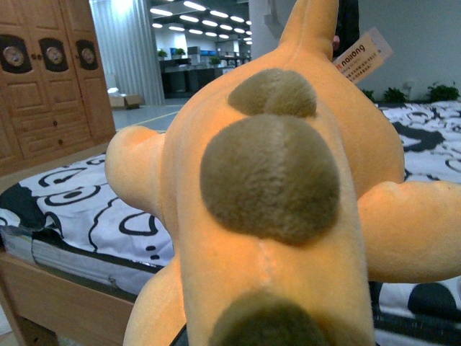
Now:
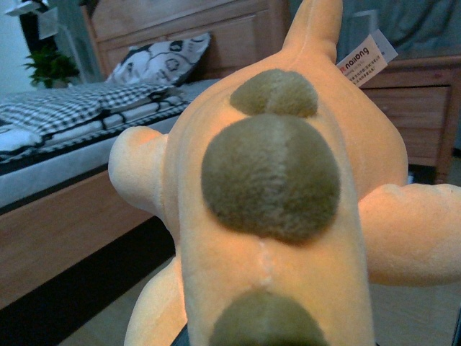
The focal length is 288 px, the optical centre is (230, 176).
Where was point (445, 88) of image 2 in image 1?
out of view
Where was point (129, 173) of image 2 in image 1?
moved
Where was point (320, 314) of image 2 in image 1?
on the gripper
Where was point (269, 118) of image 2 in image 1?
moved
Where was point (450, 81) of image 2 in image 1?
out of view
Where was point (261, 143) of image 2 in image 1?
moved
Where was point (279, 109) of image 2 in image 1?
moved
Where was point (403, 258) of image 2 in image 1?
moved
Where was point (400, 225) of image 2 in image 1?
moved
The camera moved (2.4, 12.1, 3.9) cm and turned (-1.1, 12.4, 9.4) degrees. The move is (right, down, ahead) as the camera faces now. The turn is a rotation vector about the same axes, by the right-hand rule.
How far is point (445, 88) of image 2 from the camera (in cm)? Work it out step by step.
In image 1: out of view, so can't triangulate
Estimated depth ≈ 93.0 cm
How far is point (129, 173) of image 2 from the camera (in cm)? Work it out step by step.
In image 1: it moved, so can't triangulate
Estimated depth ≈ 13.8 cm
